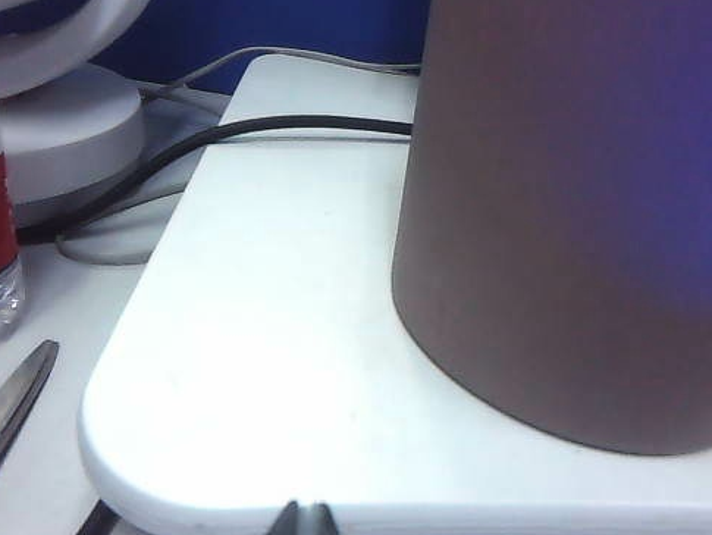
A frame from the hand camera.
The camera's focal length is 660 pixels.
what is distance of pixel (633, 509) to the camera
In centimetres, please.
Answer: about 22.5 cm
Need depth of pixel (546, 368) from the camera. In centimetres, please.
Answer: about 22.8 cm
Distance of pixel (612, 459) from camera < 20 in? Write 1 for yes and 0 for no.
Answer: 1
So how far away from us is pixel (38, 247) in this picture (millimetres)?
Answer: about 394 mm
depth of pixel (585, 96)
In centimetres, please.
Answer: about 17.8 cm
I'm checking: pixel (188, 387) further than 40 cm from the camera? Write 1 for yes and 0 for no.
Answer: 0
